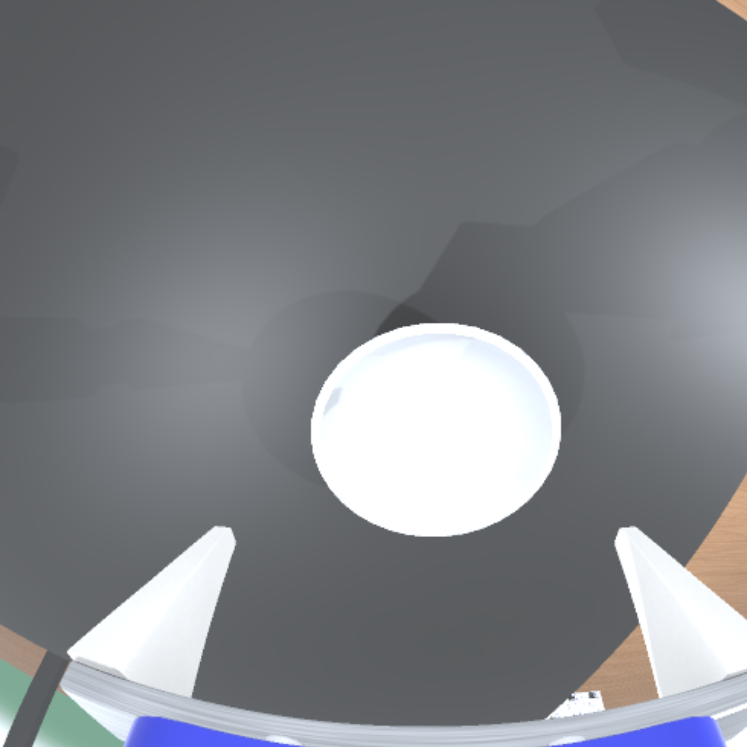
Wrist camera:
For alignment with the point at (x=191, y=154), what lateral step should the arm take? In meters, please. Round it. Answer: For the point at (x=191, y=154): 0.08 m to the left.
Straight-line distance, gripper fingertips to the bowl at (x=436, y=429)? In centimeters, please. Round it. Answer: Distance is 7 cm.
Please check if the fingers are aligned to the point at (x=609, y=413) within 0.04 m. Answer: no
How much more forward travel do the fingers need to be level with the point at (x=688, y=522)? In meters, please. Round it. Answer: Roughly 0.08 m.
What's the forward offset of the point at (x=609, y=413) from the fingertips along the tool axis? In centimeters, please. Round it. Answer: I'd say 8 cm.
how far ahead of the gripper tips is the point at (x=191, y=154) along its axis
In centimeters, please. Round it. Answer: 7 cm or so.
